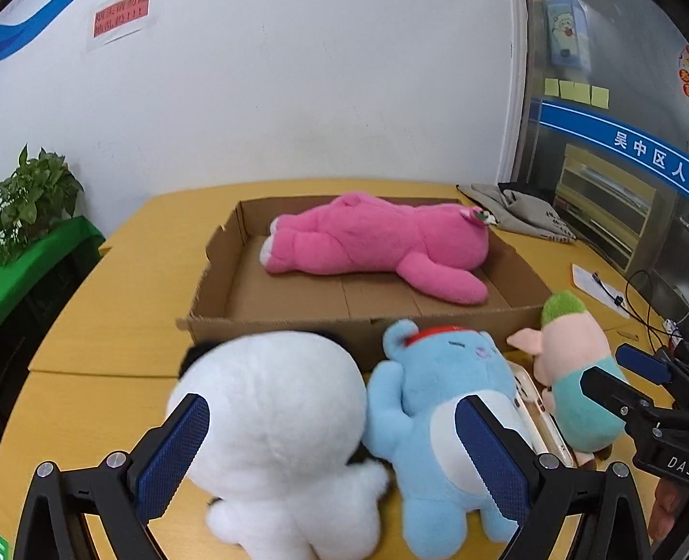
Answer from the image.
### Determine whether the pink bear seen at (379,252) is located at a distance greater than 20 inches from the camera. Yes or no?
No

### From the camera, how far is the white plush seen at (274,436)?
Approximately 6 inches

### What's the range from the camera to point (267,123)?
Approximately 33 inches

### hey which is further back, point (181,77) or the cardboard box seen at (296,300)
Point (181,77)

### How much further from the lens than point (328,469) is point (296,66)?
Approximately 23 inches

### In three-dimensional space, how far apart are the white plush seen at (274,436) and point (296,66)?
Approximately 38 inches

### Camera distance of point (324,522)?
Approximately 6 inches

